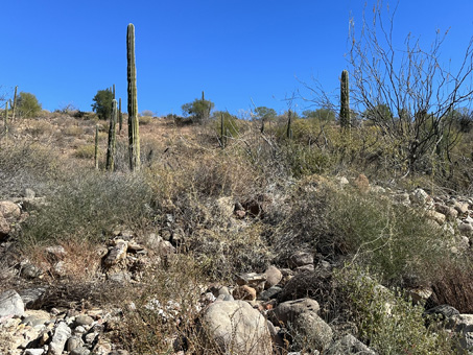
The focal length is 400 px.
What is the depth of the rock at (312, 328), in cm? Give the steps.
Endpoints: (292, 334), (333, 334)
Real size ≈ 28.7 cm
Size in pixels = 333 - 292 = 41 px
Distance from the camera = focal length × real size / size in pixels = 400 × 28.7 / 41 = 280.0 cm
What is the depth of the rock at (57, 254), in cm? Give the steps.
Endpoints: (45, 252), (66, 252)
Real size ≈ 23.1 cm
Size in pixels = 66 - 45 = 21 px
Distance from the camera = focal length × real size / size in pixels = 400 × 23.1 / 21 = 440.0 cm
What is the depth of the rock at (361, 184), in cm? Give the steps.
Endpoints: (362, 173), (362, 192)
Real size ≈ 28.2 cm
Size in pixels = 192 - 173 = 19 px
Distance from the camera = focal length × real size / size in pixels = 400 × 28.2 / 19 = 593.7 cm
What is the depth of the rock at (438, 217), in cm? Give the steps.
Endpoints: (428, 210), (445, 222)
Real size ≈ 27.6 cm
Size in pixels = √((445 - 428)² + (222 - 210)²) = 21 px
Distance from the camera = focal length × real size / size in pixels = 400 × 27.6 / 21 = 525.7 cm
